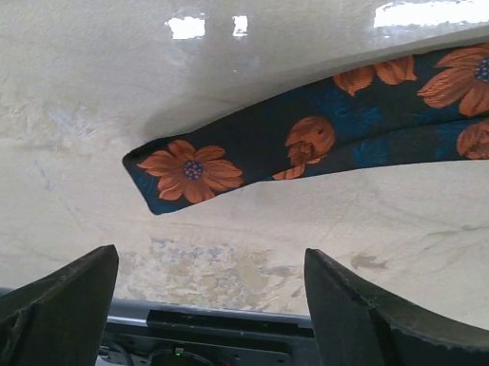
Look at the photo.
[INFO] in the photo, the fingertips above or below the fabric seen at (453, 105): below
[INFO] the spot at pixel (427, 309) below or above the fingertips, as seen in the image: below
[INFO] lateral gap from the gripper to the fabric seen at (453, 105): right 0.099 meters
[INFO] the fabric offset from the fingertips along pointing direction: 0.045 meters
